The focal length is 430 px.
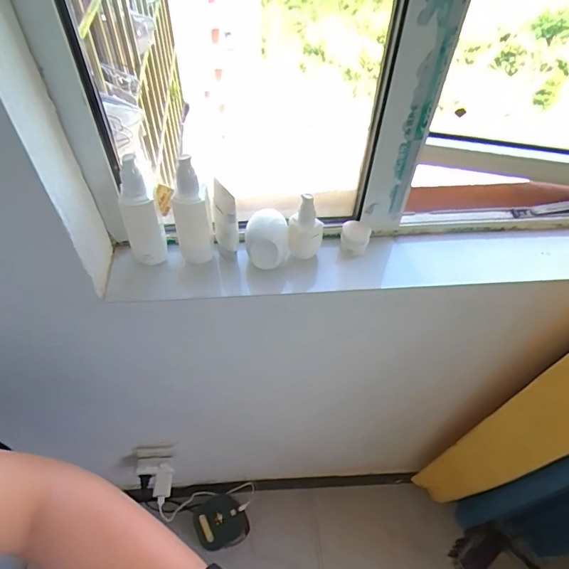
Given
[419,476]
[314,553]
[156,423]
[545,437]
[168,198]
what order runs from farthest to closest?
[314,553] → [419,476] → [156,423] → [545,437] → [168,198]

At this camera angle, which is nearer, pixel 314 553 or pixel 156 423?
pixel 156 423

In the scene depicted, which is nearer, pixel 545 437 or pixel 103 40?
pixel 545 437

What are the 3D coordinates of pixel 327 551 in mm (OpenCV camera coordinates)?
(126, 784, 1259)

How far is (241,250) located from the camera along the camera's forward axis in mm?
618

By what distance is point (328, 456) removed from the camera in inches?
43.05

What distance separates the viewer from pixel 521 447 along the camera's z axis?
78.8 centimetres

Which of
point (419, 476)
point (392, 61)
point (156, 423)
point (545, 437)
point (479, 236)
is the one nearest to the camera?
point (392, 61)

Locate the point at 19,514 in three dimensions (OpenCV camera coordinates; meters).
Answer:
(-0.190, 0.165, 0.308)

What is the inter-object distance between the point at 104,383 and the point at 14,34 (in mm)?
610

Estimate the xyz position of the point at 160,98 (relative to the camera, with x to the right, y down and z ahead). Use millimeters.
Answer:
(-527, -790, 1821)

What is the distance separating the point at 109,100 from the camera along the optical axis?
0.970 metres

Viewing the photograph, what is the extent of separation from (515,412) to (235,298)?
54.7 cm

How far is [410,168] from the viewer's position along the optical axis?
0.555m

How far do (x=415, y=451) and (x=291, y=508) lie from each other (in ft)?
1.560

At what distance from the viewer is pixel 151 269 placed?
0.577 metres

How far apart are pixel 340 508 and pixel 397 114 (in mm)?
1187

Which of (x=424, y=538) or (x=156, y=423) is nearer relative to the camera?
(x=156, y=423)

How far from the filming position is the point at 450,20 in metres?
0.419

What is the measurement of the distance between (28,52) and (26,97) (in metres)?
0.040

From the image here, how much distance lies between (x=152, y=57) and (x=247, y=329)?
1295mm

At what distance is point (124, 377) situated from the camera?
0.808m

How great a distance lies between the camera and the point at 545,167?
0.718 metres
